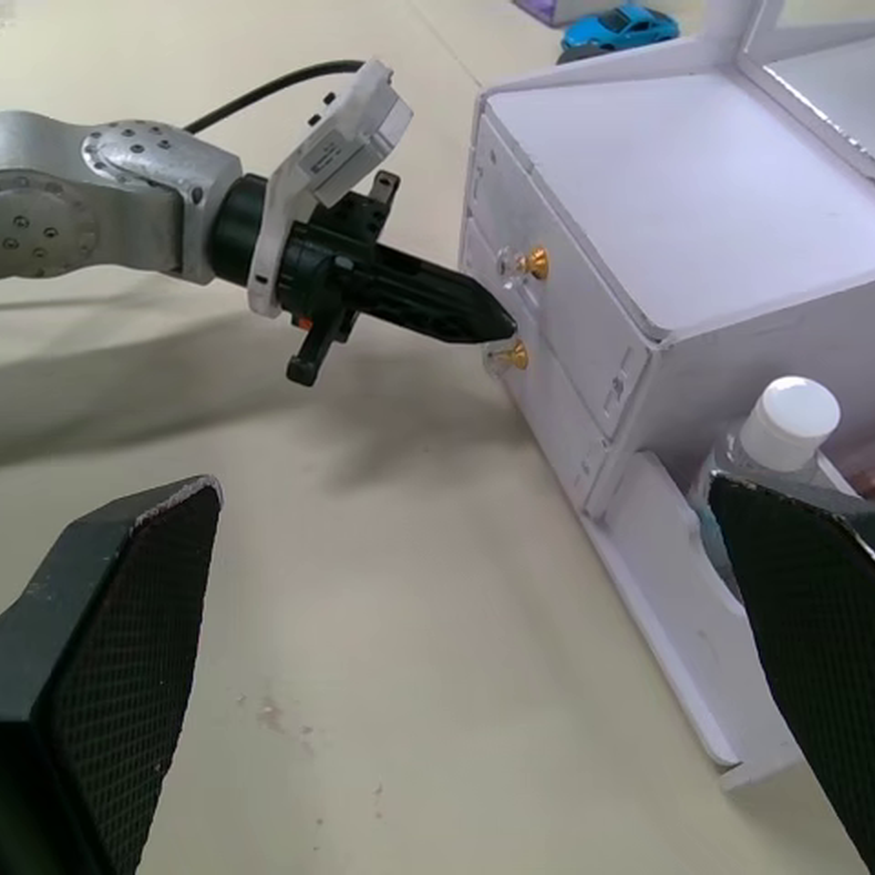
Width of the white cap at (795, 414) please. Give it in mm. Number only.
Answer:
30
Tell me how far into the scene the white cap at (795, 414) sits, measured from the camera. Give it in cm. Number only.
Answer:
21.4
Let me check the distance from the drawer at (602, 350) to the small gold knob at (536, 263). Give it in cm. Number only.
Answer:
4.9
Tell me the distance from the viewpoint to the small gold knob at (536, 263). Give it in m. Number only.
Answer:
0.283
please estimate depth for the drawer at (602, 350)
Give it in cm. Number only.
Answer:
25.8
